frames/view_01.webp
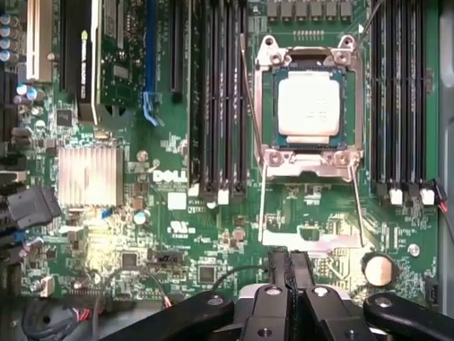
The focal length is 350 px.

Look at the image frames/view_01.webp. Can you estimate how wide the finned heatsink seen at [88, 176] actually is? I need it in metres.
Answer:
about 0.05 metres
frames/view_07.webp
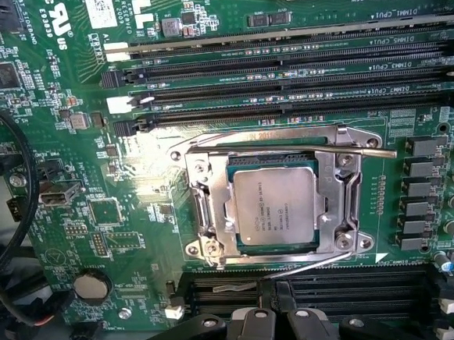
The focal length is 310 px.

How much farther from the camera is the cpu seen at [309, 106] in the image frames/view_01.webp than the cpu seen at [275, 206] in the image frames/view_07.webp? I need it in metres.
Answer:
0.09 metres
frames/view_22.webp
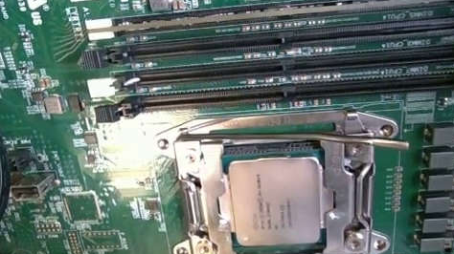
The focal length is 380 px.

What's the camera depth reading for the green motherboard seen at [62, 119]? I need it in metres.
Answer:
about 0.17 metres
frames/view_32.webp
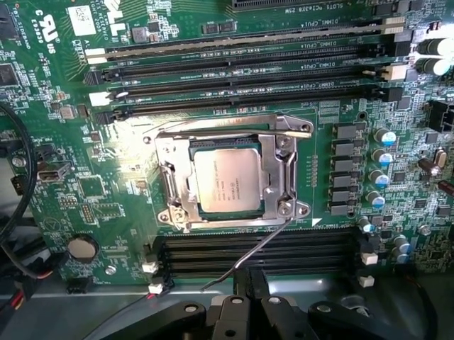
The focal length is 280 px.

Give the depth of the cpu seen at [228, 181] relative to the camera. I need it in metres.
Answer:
about 0.17 metres
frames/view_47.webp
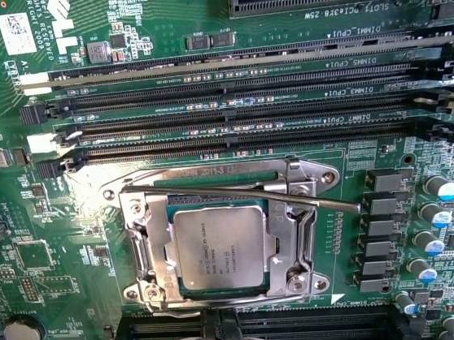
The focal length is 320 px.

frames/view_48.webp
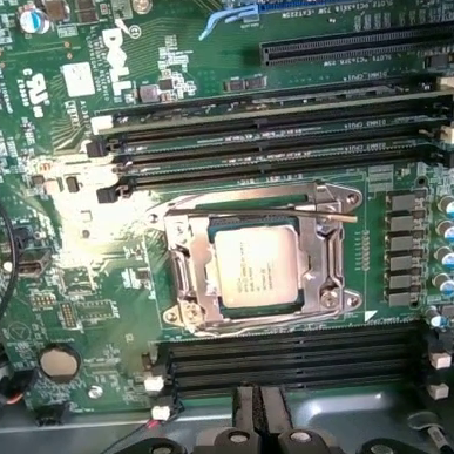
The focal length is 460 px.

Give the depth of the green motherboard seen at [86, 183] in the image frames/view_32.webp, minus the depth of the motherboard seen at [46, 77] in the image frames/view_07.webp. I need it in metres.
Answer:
0.04 metres
